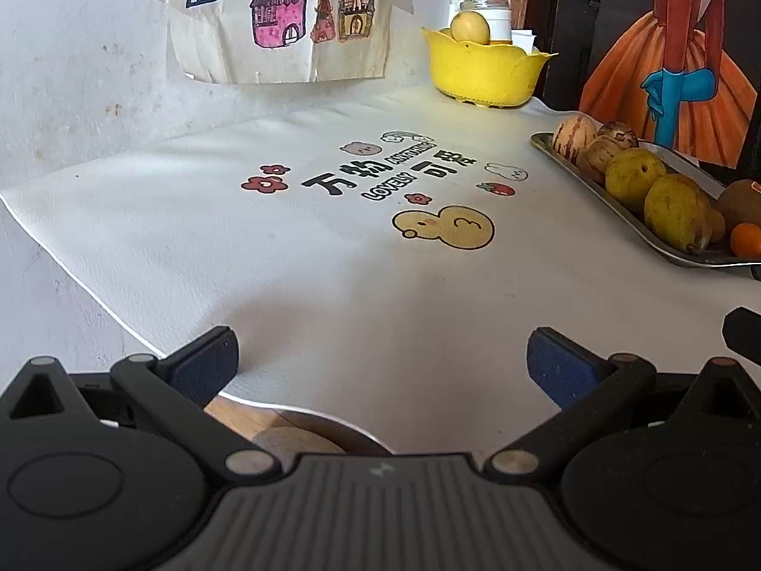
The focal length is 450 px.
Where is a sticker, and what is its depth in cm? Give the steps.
Position in the image: (458, 225)
Opposite edges: (396, 214), (494, 234)
Size in the image = √((494 − 396)² + (234 − 214)²) = 100 px
True size ≈ 6.3 cm
Depth = focal length × true size / size in the image = 450 × 6.3 / 100 = 28.4 cm
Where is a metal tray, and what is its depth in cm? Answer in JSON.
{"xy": [713, 259], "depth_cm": 24.9}
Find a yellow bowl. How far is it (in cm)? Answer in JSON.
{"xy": [478, 74], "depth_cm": 61.9}
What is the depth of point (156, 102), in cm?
34.6
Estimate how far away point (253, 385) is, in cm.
14.8
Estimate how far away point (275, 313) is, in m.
0.185
